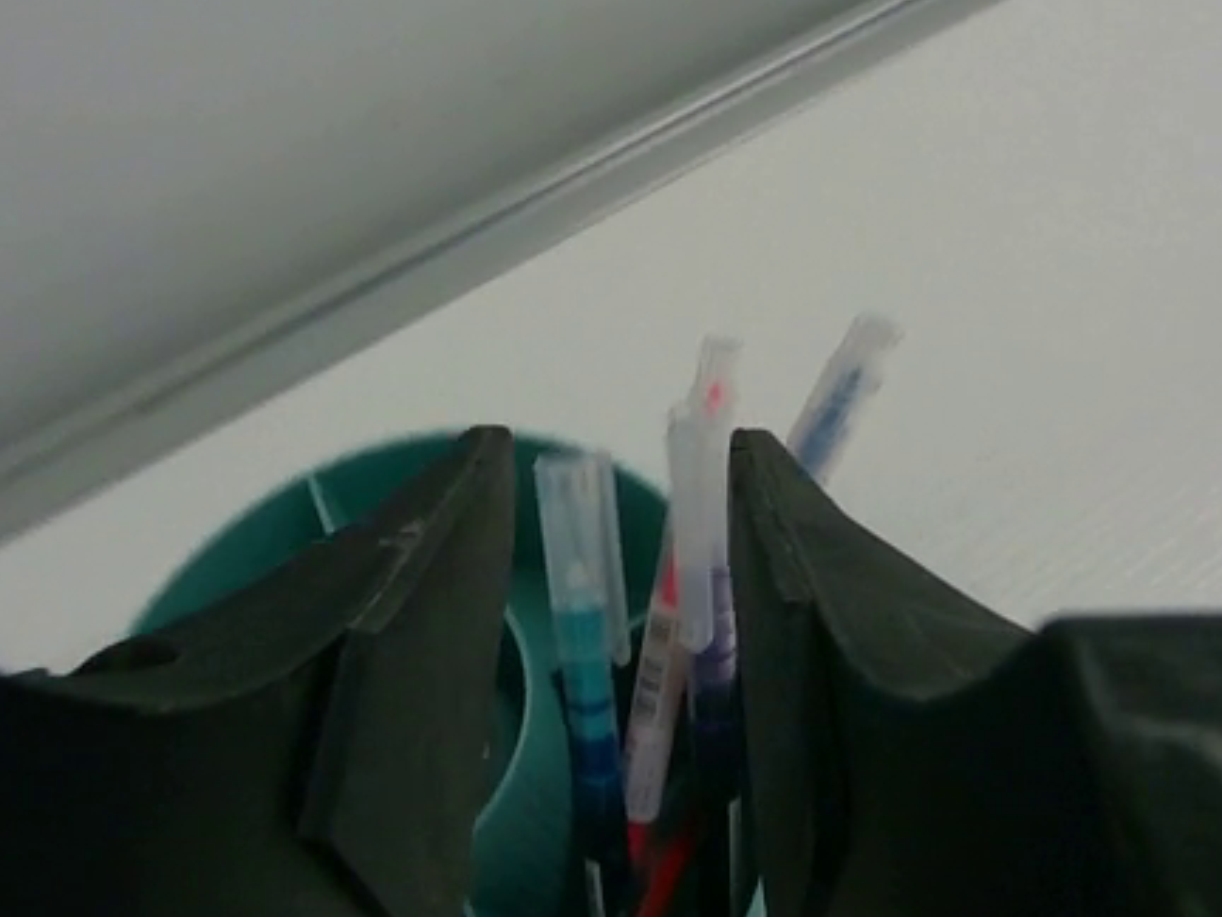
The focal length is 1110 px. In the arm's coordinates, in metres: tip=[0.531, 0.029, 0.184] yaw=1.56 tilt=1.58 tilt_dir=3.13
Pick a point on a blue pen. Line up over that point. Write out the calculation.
Blue pen: at (581, 601)
Where the gripper would land: (705, 689)
Gap right in the picture ≈ -0.021 m
Gap up in the picture ≈ 0.013 m
Picture right, in the arm's axes = (cos(yaw), sin(yaw)) = (cos(1.56), sin(1.56)) = (0.011, 1.000)
Picture up, in the arm's axes = (-sin(yaw), cos(yaw)) = (-1.000, 0.011)
Move = gap right × picture right + gap up × picture up = -0.021 × (0.011, 1.000) + 0.013 × (-1.000, 0.011) = (-0.013, -0.021) m
Goal = tip + move = (0.531, 0.029) + (-0.013, -0.021) = (0.518, 0.008) m
Distance to move = √((-0.013)² + (-0.021)²) = 0.025 m
Lined up before the move (within 0.02 m)? 0.025 ≥ 0.02, so no
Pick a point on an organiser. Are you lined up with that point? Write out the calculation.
Organiser: at (326, 502)
Where the gripper would land: (705, 689)
Gap right in the picture ≈ -0.088 m
Gap up in the picture ≈ 0.052 m
Picture right, in the arm's axes = (cos(yaw), sin(yaw)) = (cos(1.56), sin(1.56)) = (0.011, 1.000)
Picture up, in the arm's axes = (-sin(yaw), cos(yaw)) = (-1.000, 0.011)
Move = gap right × picture right + gap up × picture up = -0.088 × (0.011, 1.000) + 0.052 × (-1.000, 0.011) = (-0.053, -0.087) m
Goal = tip + move = (0.531, 0.029) + (-0.053, -0.087) = (0.478, -0.058) m
Distance to move = √((-0.053)² + (-0.087)²) = 0.102 m
Lined up (within 0.02 m)? 0.102 ≥ 0.02, so no
